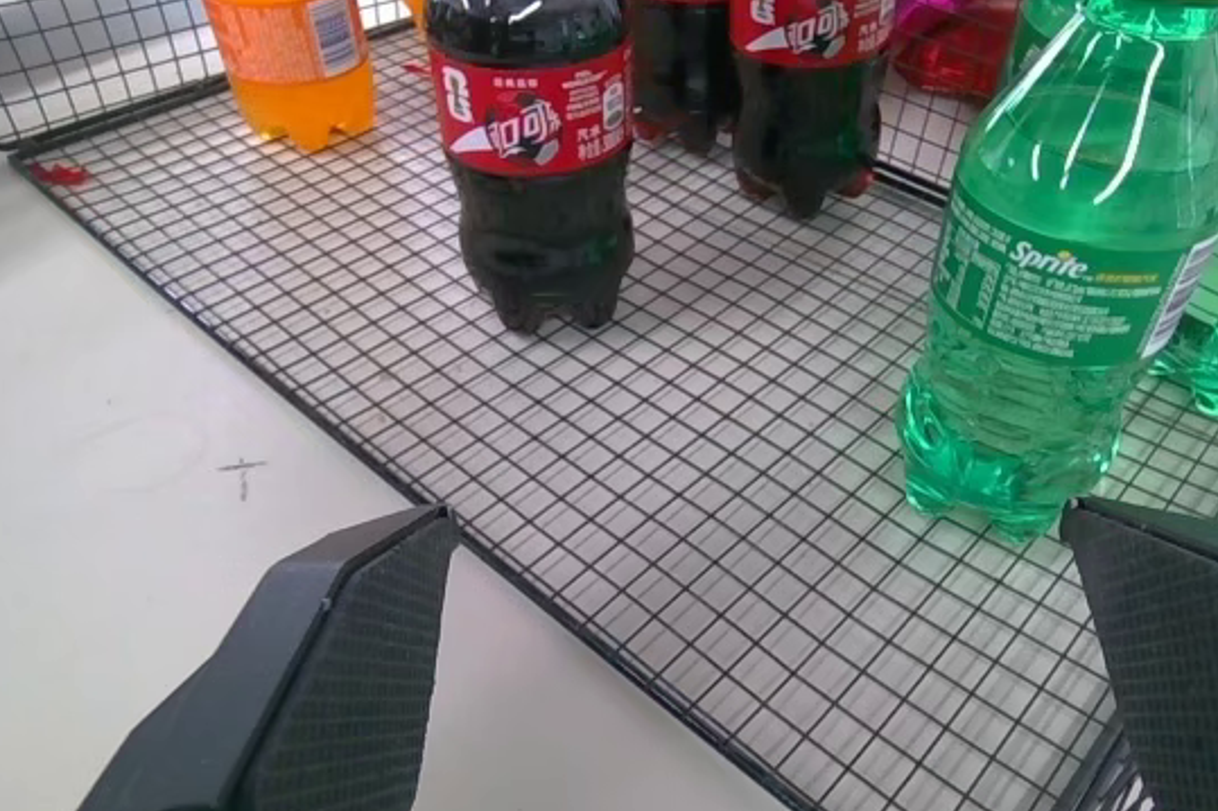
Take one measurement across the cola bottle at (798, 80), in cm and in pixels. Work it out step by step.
True span ≈ 5.6 cm
Edges: (740, 80), (882, 80)
Span in the image = 882 - 740 = 142 px
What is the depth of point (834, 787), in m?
0.215
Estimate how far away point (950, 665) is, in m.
0.243
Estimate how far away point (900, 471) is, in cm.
29.3
